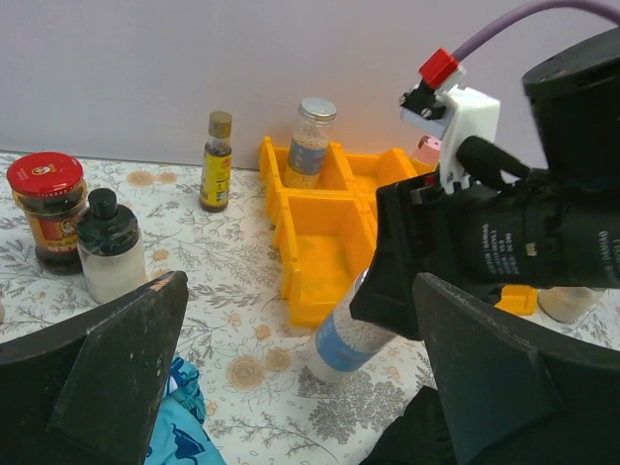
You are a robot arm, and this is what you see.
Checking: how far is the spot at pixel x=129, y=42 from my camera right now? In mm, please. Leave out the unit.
528
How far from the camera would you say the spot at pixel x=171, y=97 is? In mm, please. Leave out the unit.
595
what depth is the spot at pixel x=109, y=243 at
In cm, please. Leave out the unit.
37.7
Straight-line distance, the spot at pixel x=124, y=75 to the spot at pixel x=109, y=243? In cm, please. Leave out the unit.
30.8
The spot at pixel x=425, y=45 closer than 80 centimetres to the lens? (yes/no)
yes
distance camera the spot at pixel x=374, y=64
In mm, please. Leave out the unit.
629
